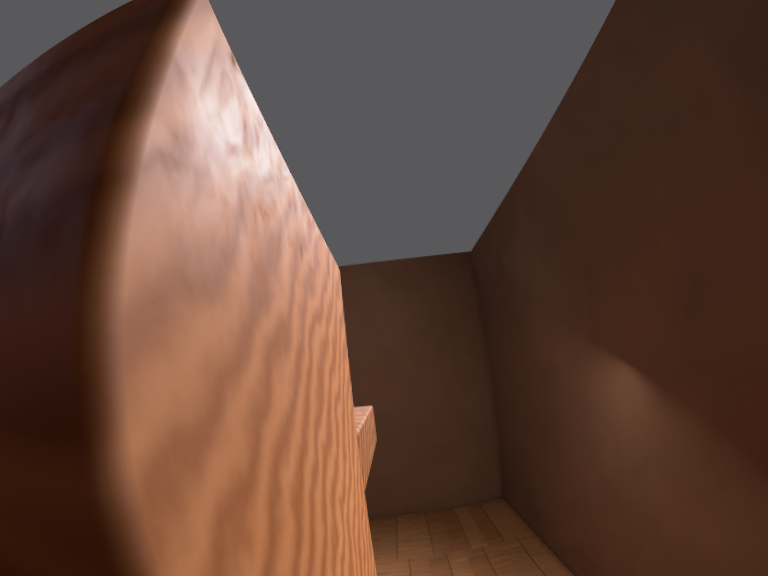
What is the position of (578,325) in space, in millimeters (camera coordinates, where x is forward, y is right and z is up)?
(1603, 980, -189)

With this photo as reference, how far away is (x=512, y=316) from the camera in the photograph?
2.587 m

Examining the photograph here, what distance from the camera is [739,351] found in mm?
619

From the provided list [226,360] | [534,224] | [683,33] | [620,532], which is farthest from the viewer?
[534,224]

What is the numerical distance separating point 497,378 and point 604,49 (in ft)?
9.120

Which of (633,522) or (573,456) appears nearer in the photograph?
(633,522)

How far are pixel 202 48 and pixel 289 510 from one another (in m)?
0.226

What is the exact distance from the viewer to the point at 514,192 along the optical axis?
222.9 cm

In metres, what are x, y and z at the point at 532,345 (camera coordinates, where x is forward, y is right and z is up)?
(2.236, 1.002, -0.388)

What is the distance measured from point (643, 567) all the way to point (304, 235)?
70.61 inches

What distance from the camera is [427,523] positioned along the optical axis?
275.7 cm

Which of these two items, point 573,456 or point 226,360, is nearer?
point 226,360

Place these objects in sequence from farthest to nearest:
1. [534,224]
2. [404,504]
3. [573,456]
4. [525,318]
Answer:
[404,504] → [525,318] → [534,224] → [573,456]

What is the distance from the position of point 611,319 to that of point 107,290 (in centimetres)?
162.3

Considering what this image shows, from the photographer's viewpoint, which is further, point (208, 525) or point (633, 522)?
point (633, 522)

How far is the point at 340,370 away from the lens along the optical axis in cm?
42.6

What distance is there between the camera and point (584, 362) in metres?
1.557

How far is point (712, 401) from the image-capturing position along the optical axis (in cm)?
71.5

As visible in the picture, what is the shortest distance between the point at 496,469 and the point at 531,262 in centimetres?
220.8

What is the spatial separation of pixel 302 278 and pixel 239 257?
0.129 m

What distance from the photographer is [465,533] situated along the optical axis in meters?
2.429

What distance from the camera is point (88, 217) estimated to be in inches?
2.63

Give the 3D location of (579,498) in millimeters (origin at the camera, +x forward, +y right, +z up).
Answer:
(1542, 1098, -1182)
